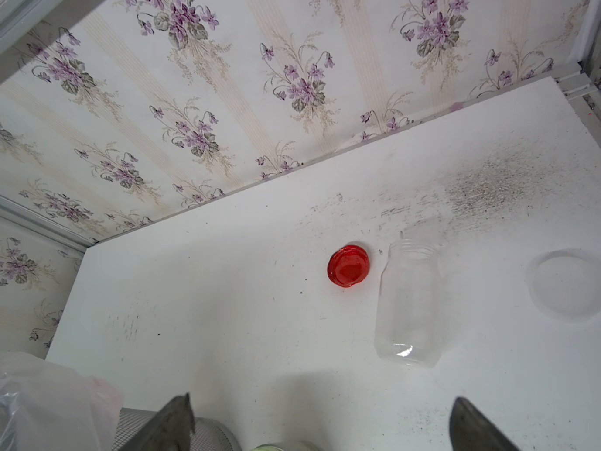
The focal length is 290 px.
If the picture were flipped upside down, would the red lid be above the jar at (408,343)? no
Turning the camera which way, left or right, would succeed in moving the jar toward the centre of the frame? right
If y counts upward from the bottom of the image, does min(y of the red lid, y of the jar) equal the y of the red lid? no
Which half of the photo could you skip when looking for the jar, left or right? left
